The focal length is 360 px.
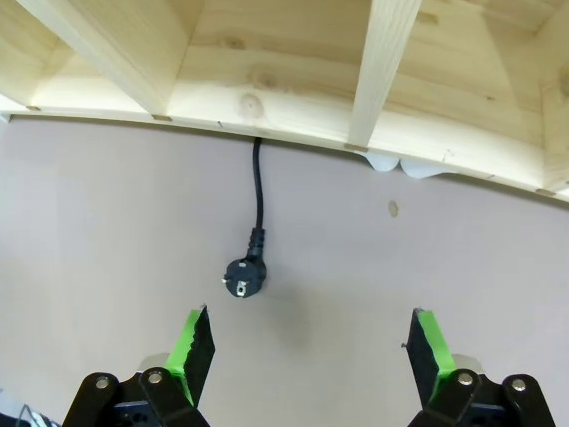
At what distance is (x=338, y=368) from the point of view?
33.9 centimetres

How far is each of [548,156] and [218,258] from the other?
340 mm

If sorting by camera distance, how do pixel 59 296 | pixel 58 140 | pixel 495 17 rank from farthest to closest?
pixel 58 140
pixel 59 296
pixel 495 17

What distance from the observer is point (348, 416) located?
331 millimetres

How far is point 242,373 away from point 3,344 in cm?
36.1

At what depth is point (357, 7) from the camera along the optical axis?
31.5 cm

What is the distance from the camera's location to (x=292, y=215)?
14.35 inches

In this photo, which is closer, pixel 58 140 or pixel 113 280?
pixel 113 280

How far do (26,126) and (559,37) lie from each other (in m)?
0.662

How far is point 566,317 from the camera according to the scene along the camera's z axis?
0.316 m

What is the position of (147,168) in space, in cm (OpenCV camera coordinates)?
(-15.5, -5.1, 38.9)

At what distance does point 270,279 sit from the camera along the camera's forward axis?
1.176 feet

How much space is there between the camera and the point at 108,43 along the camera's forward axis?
20.8 centimetres

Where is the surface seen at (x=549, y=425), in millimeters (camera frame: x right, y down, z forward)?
(65, 53, 61)

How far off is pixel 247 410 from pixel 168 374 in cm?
29.1

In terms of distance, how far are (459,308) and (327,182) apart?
0.190 meters

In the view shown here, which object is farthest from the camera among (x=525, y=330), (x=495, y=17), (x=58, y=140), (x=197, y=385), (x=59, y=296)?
(x=58, y=140)

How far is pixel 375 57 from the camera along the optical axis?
0.163 meters

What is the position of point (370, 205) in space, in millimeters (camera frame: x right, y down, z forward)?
(86, -8, 358)

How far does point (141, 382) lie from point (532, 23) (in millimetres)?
438

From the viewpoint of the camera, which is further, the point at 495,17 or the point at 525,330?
the point at 525,330

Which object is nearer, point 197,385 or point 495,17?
point 197,385

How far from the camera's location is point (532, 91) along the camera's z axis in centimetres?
28.5
